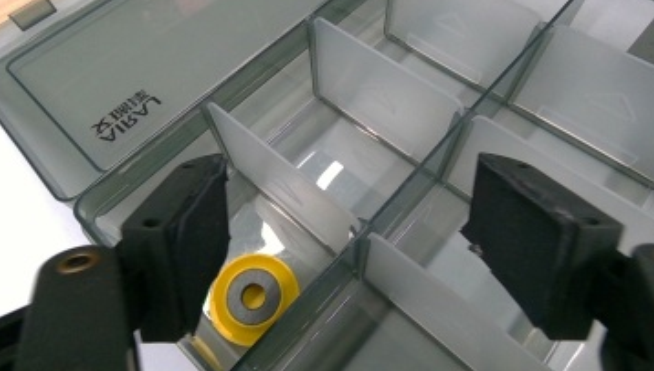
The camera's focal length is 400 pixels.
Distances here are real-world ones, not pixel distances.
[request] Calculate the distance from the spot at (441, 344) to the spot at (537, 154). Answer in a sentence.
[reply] Measured point to point, the spot at (441, 344) and the spot at (537, 154) are 65 millimeters apart.
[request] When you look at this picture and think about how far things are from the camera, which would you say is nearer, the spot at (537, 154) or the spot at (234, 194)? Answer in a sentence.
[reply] Measured from the camera, the closer of the spot at (537, 154) and the spot at (234, 194) is the spot at (537, 154).
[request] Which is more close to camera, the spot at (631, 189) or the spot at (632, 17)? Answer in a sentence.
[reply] The spot at (631, 189) and the spot at (632, 17) differ in depth, and the closer of them is the spot at (631, 189).
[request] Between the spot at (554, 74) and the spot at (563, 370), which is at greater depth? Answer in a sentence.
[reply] Of the spot at (554, 74) and the spot at (563, 370), the more remote from the camera is the spot at (554, 74).
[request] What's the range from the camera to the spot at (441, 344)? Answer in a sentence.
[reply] Measured from the camera, the spot at (441, 344) is 126 millimeters away.
